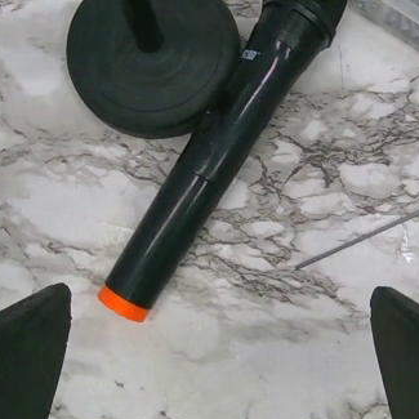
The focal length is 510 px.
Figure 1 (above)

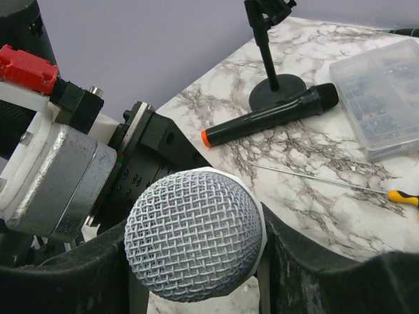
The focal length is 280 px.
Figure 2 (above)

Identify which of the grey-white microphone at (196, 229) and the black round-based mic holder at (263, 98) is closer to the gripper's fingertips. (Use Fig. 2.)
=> grey-white microphone
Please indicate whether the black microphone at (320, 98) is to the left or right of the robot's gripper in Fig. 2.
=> right
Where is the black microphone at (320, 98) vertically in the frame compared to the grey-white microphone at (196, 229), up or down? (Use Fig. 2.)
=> up
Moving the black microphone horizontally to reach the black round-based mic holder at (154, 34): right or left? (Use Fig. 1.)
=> left
